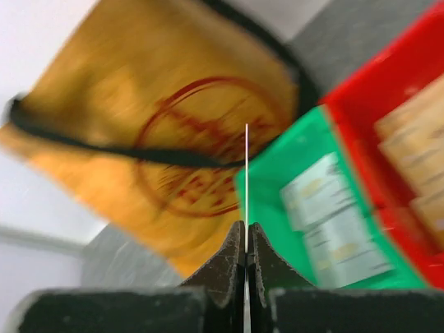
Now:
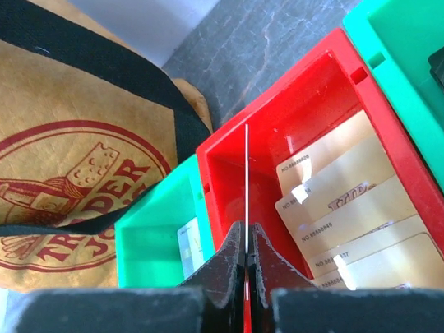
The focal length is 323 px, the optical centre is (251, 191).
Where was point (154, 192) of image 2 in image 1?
[278, 141]
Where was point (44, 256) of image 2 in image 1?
[179, 199]
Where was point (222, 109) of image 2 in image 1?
hidden
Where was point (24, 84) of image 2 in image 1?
[206, 47]
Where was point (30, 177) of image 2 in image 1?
[198, 116]
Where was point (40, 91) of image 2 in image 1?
[214, 54]
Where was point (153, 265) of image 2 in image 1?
[267, 209]
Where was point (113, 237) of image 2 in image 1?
[231, 189]
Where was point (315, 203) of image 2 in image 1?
[419, 137]
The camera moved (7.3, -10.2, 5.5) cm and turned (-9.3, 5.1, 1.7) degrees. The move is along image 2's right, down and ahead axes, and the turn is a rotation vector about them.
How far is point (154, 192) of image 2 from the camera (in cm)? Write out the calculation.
Same point in image 1: (278, 141)
Lens distortion: small
With the camera's turn undone = (278, 141) rotated by (9.3, -5.1, -1.7) degrees = (247, 85)
Shift in y = 85 - 192 = -107 px
Pixels from centre = 85 - 191 = -106 px
Depth = (focal length · move down - pixels from centre · move ahead) / shift = (323 · (-10.2) - (-106) · 5.5) / (-107) = (-3294.6 - (-583)) / (-107) = -2711.6 / (-107) = 25.3 cm
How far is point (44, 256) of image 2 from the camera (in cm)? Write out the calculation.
Same point in image 1: (179, 199)
Lens distortion: small
With the camera's turn undone = (179, 199) rotated by (9.3, -5.1, -1.7) degrees = (147, 148)
Shift in y = 148 - 256 = -108 px
Pixels from centre = 148 - 191 = -43 px
Depth = (focal length · move down - pixels from centre · move ahead) / shift = (323 · (-10.2) - (-43) · 5.5) / (-108) = (-3294.6 - (-236.5)) / (-108) = -3058.1 / (-108) = 28.3 cm
